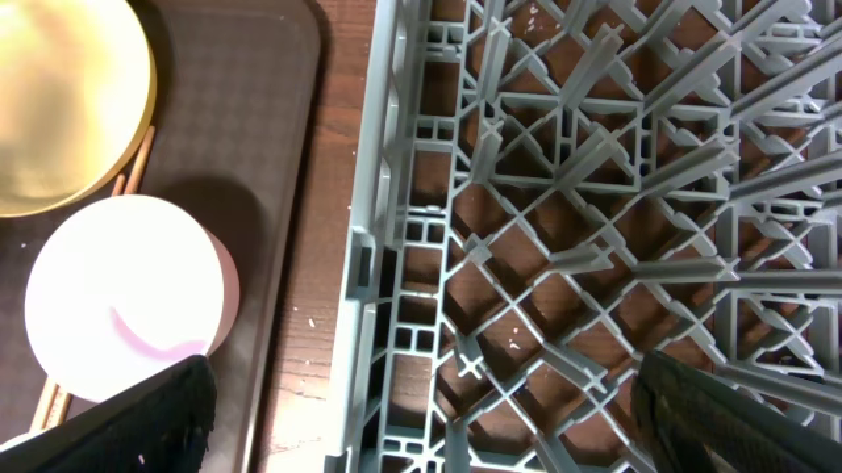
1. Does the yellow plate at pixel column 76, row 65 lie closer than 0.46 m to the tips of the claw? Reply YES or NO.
YES
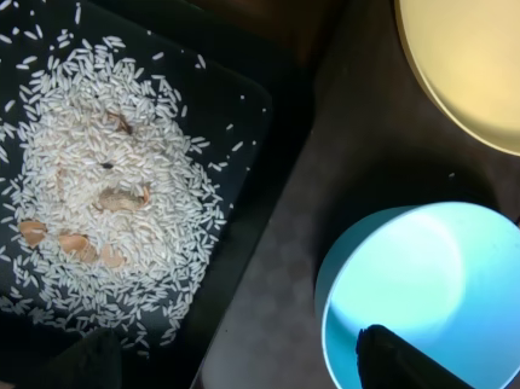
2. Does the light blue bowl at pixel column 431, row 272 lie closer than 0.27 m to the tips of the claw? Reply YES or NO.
YES
